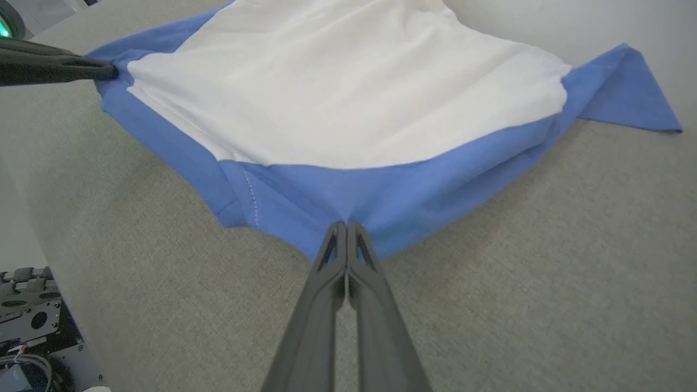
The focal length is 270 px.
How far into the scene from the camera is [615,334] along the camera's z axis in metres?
0.149

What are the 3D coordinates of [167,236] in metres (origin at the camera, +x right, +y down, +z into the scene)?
(-0.125, 0.029, 0.186)

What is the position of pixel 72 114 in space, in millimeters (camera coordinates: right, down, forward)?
(-266, -79, 249)

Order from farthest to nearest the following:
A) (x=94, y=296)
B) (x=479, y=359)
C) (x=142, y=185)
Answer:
(x=142, y=185), (x=94, y=296), (x=479, y=359)

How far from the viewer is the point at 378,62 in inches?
9.10

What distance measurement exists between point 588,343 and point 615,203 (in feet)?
0.372

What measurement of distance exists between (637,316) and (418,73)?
22.2 cm

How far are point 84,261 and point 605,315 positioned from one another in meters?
0.345

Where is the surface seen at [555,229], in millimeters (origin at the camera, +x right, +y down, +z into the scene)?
(145, 24, 182)

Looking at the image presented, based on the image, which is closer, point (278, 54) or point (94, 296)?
point (94, 296)

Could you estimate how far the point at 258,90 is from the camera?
0.737ft

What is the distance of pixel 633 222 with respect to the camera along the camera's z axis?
0.187 metres

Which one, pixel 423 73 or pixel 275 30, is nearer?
pixel 423 73

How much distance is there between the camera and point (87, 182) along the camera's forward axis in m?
0.210

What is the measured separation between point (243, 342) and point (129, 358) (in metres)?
0.071

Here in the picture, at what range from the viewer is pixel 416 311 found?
156 millimetres

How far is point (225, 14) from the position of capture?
0.273 metres

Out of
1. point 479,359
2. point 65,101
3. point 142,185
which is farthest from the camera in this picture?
point 65,101

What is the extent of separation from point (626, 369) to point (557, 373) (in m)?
0.042

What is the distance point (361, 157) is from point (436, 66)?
0.109 m

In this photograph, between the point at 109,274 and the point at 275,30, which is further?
the point at 275,30

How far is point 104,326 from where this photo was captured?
6.43 inches

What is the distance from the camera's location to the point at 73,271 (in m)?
0.182
